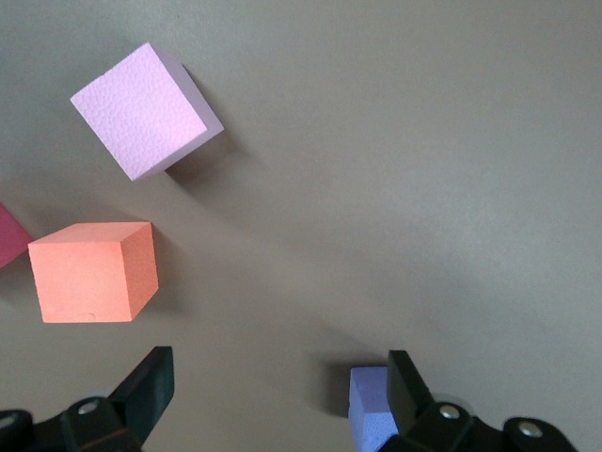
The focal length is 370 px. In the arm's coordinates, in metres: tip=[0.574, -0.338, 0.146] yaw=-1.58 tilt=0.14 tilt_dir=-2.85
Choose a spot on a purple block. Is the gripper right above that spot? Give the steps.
Purple block: pixel (145, 108)
Where the gripper would land: (284, 263)
Offset right in the picture ≈ -0.081 m
Offset up in the picture ≈ 0.122 m
Picture right, in the arm's axes = (cos(yaw), sin(yaw)) = (cos(-1.58), sin(-1.58)) = (-0.009, -1.000)
Picture up, in the arm's axes = (-sin(yaw), cos(yaw)) = (1.000, -0.009)
Move = offset right × picture right + offset up × picture up = -0.081 × (-0.009, -1.000) + 0.122 × (1.000, -0.009) = (0.123, 0.080) m
New position = tip + move = (0.574, -0.338) + (0.123, 0.080) = (0.697, -0.258) m
Distance to move = √(0.123² + 0.080²) = 0.147 m
Lined up (within 0.02 m)? 0.147 ≥ 0.02, so no
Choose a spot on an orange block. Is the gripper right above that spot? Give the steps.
Orange block: pixel (95, 268)
Where the gripper would land: (284, 263)
Offset right in the picture ≈ -0.128 m
Offset up in the picture ≈ 0.019 m
Picture right, in the arm's axes = (cos(yaw), sin(yaw)) = (cos(-1.58), sin(-1.58)) = (-0.009, -1.000)
Picture up, in the arm's axes = (-sin(yaw), cos(yaw)) = (1.000, -0.009)
Move = offset right × picture right + offset up × picture up = -0.128 × (-0.009, -1.000) + 0.019 × (1.000, -0.009) = (0.020, 0.128) m
New position = tip + move = (0.574, -0.338) + (0.020, 0.128) = (0.594, -0.210) m
Distance to move = √(0.020² + 0.128²) = 0.130 m
Lined up (within 0.02 m)? 0.130 ≥ 0.02, so no
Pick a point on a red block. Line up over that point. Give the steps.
Red block: pixel (15, 239)
Where the gripper would land: (284, 263)
Offset right in the picture ≈ -0.212 m
Offset up in the picture ≈ 0.030 m
Picture right, in the arm's axes = (cos(yaw), sin(yaw)) = (cos(-1.58), sin(-1.58)) = (-0.009, -1.000)
Picture up, in the arm's axes = (-sin(yaw), cos(yaw)) = (1.000, -0.009)
Move = offset right × picture right + offset up × picture up = -0.212 × (-0.009, -1.000) + 0.030 × (1.000, -0.009) = (0.032, 0.212) m
New position = tip + move = (0.574, -0.338) + (0.032, 0.212) = (0.606, -0.126) m
Distance to move = √(0.032² + 0.212²) = 0.214 m
Lined up before the move (within 0.02 m)? 0.214 ≥ 0.02, so no
